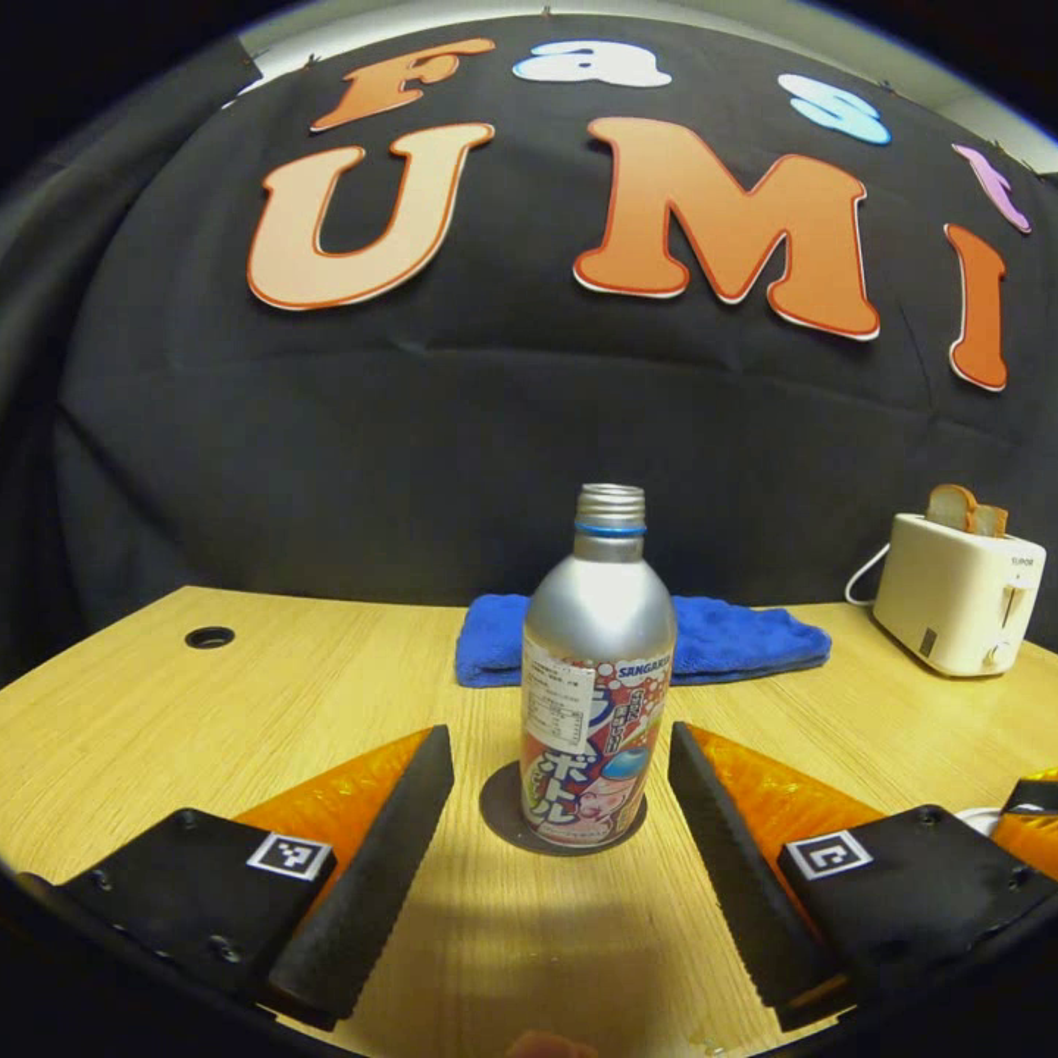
Q1. Need the closer of the dark round coaster and the blue cloth to the camera.
A1. the dark round coaster

Q2. I want to know how far the bottle is from the camera. [inches] A rough figure will do.
A2. 6 inches

Q3. is the bottle thinner than 5 inches across
A3. yes

